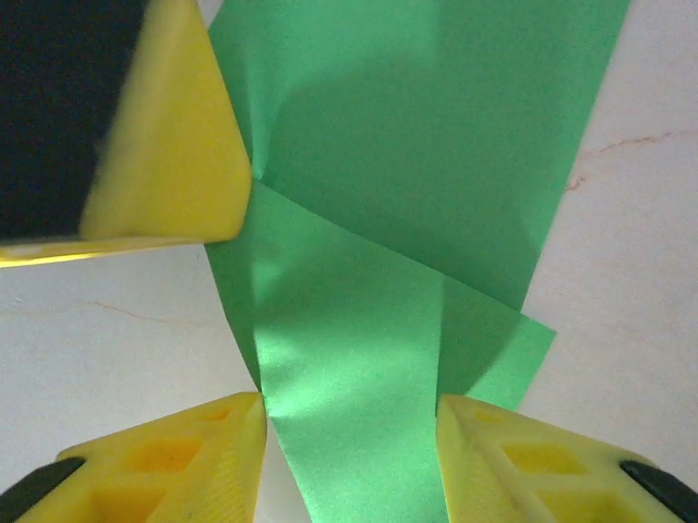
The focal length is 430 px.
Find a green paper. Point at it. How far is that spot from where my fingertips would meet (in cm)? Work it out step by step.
Where the fingertips would meet: at (353, 414), depth: about 9.4 cm
Green paper: at (345, 320), depth: about 10.9 cm
Forward = object depth - fingertip depth = 10.9 - 9.4 = 1.5 cm
Right of the fingertips: about -0.2 cm
Down from the fingertips: about -1.9 cm
Straight-line distance = sqrt(forward^2 + right^2 + down^2) = sqrt(1.5^2 + (-0.2)^2 + (-1.9)^2) = 2.4 cm
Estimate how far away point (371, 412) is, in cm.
10.8
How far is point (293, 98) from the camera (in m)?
0.12
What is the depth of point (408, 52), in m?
0.12
